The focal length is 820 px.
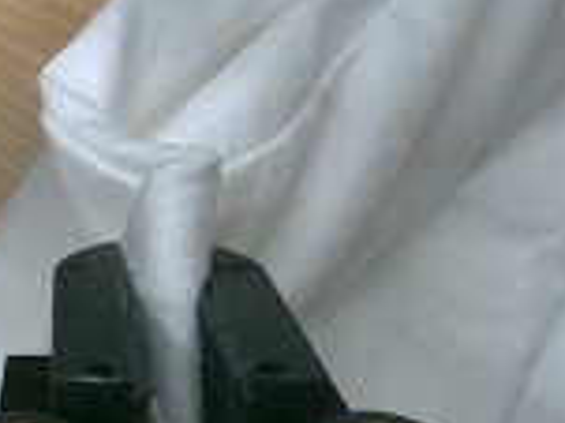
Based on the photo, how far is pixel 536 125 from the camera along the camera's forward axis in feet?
0.80

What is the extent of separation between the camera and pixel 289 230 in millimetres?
145

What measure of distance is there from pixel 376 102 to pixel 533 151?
0.356ft

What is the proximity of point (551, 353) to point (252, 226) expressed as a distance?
0.10 metres

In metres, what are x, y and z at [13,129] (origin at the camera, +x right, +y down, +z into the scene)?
(-0.082, -0.026, 0.241)

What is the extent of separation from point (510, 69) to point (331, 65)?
44 millimetres

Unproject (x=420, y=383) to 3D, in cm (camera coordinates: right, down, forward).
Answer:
(3.0, 3.9, 19.6)

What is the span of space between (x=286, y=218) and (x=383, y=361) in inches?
2.68

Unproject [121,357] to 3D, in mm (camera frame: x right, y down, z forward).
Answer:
(-16, 14, 78)

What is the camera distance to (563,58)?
183 mm

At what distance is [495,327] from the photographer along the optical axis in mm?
205

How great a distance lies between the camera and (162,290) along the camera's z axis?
95 mm

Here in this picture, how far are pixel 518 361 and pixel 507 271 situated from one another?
0.02 m

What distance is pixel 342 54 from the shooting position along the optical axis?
14.3 centimetres

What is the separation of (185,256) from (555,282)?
0.456 feet

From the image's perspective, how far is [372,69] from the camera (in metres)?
0.14

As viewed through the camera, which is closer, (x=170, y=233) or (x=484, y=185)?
(x=170, y=233)

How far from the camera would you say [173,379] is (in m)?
0.09

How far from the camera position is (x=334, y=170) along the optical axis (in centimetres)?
14.3

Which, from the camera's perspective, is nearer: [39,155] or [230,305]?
[230,305]

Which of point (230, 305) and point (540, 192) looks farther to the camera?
point (540, 192)
